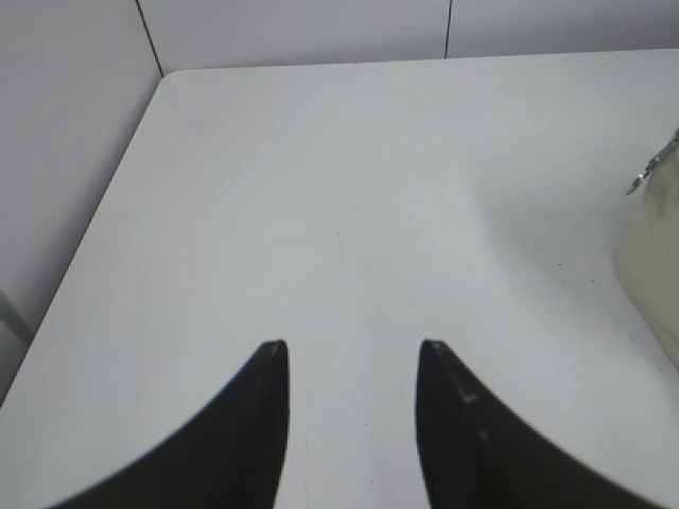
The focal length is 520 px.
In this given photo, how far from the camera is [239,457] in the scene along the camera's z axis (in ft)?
0.24

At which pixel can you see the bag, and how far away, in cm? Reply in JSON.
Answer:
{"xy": [654, 255], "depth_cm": 36.1}

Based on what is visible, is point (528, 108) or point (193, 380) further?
point (528, 108)

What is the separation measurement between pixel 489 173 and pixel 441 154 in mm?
56

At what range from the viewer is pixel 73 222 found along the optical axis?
0.53 metres

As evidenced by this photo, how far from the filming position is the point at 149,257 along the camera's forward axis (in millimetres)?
485

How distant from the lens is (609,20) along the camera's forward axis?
27.47 inches

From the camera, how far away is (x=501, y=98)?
24.66 inches

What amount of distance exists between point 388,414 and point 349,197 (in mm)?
227

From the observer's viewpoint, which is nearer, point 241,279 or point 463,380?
point 463,380

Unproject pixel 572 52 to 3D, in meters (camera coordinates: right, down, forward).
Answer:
(0.322, -0.256, 0.729)

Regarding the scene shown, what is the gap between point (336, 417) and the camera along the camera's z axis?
371 millimetres

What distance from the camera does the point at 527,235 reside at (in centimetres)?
47.7

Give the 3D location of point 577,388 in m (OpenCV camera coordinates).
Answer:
(0.170, 0.109, 0.377)

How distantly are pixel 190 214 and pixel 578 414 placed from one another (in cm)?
37.9

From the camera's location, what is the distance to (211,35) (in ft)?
2.25

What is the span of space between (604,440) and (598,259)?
16.3 centimetres

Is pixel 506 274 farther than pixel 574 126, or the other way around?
pixel 574 126
